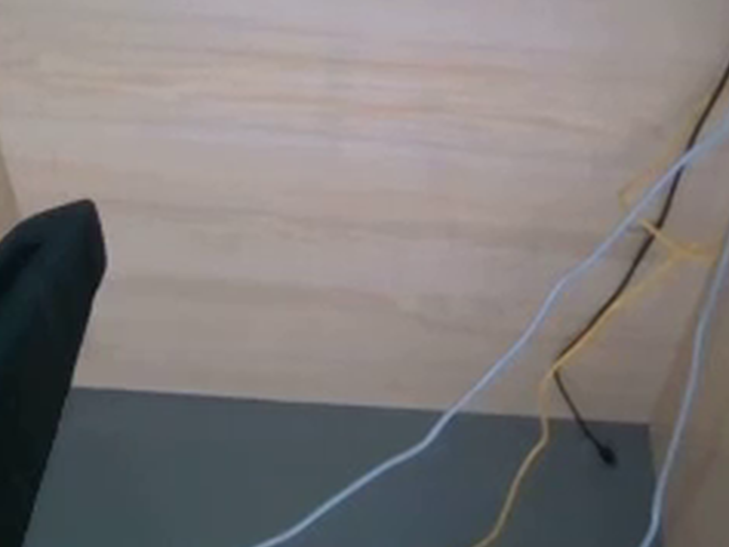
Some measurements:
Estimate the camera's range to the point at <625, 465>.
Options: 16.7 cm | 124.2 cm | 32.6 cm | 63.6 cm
124.2 cm

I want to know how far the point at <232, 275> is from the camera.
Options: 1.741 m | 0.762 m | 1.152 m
1.152 m

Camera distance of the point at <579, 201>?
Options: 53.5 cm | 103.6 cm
103.6 cm

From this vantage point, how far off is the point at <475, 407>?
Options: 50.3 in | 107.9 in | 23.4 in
50.3 in

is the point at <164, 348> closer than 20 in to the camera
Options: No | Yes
No

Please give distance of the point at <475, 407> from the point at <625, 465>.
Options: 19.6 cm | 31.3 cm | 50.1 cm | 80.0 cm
19.6 cm

